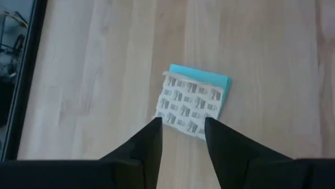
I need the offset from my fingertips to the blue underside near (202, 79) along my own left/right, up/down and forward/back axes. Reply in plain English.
Roughly 2.7 centimetres to the right, 0.7 centimetres up and 9.0 centimetres forward.
